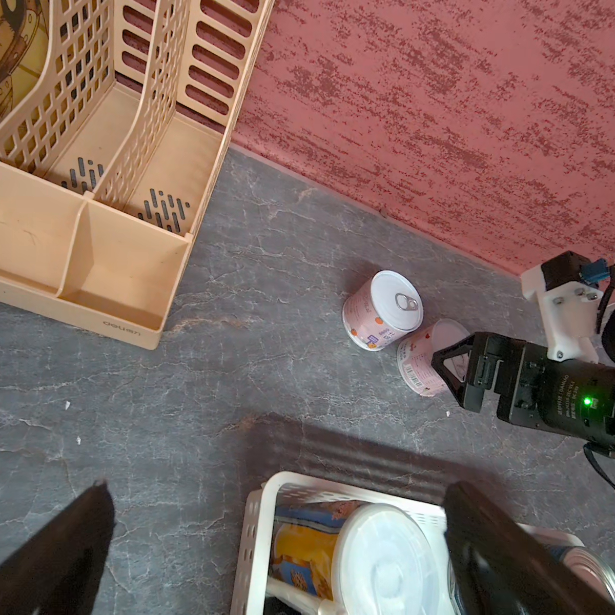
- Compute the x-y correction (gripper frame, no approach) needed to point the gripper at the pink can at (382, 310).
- Right by 4.7 in, then down by 3.7 in
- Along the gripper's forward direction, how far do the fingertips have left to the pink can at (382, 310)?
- Around 11.2 in
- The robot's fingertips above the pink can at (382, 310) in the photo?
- No
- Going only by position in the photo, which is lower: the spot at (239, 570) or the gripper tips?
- The spot at (239, 570)
